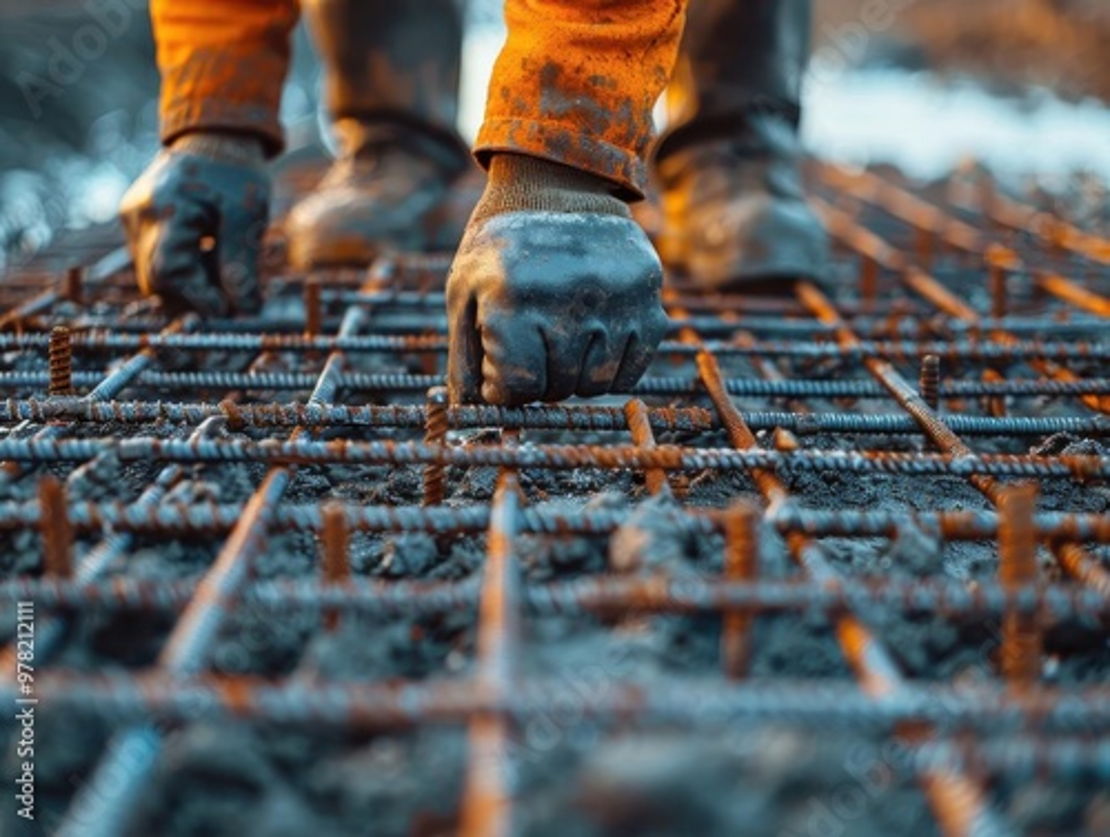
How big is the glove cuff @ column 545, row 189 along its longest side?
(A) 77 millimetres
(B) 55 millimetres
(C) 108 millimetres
(A) 77 millimetres
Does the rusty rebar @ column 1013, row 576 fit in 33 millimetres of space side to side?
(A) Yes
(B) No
(A) Yes
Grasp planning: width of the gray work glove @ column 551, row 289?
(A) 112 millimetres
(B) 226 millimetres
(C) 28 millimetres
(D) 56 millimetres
(A) 112 millimetres
